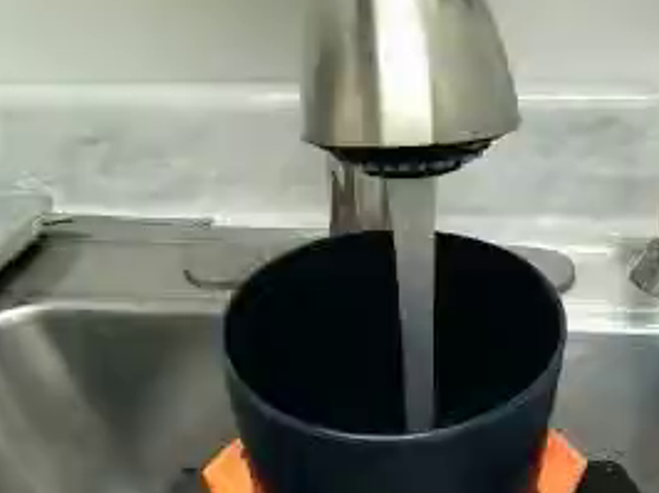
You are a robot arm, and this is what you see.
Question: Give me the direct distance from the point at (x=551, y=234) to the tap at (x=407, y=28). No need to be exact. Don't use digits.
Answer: Thirty-three centimetres

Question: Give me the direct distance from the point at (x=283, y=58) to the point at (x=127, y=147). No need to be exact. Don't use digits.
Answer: Fourteen centimetres

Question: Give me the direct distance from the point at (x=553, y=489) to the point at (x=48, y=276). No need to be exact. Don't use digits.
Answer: Forty centimetres

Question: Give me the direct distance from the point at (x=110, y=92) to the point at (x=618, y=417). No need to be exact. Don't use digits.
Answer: Forty-three centimetres

